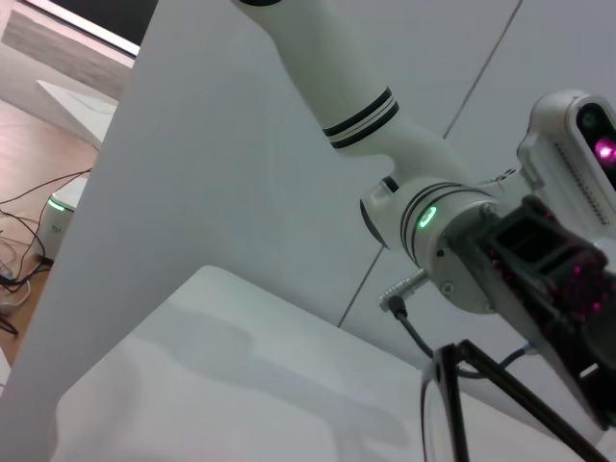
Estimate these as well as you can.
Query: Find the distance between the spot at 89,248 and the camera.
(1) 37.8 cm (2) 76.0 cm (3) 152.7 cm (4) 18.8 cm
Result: 2
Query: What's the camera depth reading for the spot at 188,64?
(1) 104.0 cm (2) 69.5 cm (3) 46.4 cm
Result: 2
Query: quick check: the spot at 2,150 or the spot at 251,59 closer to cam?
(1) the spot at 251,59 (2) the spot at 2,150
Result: 1
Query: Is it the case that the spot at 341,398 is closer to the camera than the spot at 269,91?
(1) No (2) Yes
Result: 2
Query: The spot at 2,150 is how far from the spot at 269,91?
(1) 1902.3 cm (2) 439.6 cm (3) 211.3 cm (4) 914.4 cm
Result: 3
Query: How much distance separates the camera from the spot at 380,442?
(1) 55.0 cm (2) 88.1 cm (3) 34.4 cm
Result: 1
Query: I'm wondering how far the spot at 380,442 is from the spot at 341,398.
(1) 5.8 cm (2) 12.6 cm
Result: 1
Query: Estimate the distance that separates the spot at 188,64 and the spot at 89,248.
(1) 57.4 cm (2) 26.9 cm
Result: 2
